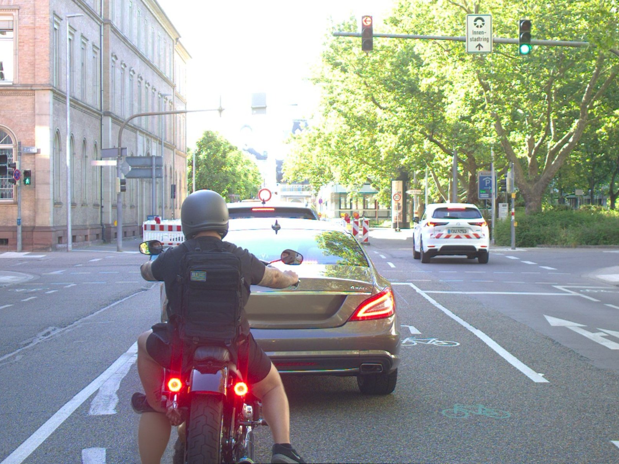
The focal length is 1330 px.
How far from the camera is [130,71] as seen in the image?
64239 mm

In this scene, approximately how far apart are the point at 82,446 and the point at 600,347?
26.1ft

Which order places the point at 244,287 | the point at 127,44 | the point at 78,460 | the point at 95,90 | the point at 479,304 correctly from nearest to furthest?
the point at 244,287, the point at 78,460, the point at 479,304, the point at 95,90, the point at 127,44

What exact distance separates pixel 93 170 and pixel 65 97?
6.69 meters

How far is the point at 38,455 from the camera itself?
8.34 m

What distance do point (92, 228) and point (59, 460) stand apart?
47014mm

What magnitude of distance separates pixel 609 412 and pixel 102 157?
1915 inches

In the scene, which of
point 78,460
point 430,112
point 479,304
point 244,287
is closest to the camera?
point 244,287

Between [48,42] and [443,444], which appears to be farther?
[48,42]

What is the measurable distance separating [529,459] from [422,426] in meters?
1.21

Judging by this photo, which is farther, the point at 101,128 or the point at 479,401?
the point at 101,128

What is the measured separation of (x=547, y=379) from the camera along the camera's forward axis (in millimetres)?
11970

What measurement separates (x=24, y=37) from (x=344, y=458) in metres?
42.6

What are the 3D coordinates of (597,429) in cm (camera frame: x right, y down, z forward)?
(205, 139, 944)

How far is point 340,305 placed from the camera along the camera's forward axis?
9602 mm

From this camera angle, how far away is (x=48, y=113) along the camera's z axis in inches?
1901

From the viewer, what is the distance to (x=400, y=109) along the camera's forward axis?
72.0m

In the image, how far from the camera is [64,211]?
48630 millimetres

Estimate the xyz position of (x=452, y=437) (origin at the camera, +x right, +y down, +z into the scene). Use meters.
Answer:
(0.97, 1.39, 8.99)

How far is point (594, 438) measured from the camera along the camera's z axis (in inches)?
355

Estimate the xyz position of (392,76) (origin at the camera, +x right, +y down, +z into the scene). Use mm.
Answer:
(4716, -8780, 75216)

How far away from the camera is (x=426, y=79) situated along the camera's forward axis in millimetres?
69306

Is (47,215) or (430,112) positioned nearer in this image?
(47,215)
